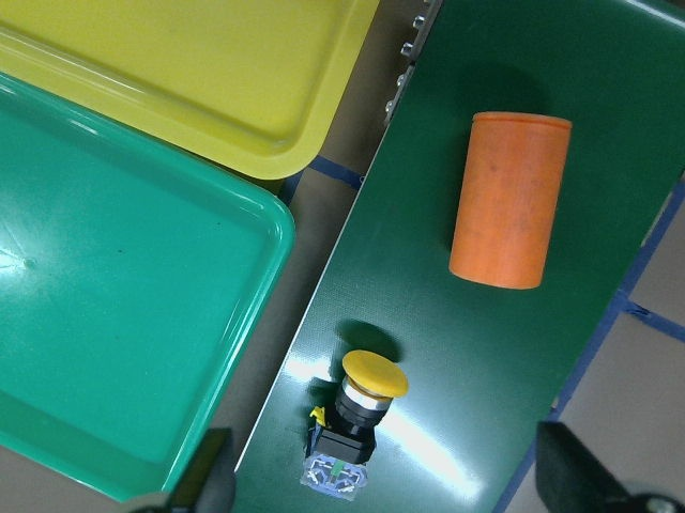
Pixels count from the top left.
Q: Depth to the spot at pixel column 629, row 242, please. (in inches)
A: Approx. 10.4 in
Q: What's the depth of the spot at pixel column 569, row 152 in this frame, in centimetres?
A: Approx. 26.0 cm
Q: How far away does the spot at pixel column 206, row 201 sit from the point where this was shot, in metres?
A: Approx. 0.342 m
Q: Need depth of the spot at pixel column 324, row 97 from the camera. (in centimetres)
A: Approx. 30.0 cm
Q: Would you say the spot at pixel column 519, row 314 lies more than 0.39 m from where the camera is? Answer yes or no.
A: No
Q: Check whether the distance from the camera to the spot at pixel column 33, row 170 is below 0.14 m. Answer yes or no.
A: No
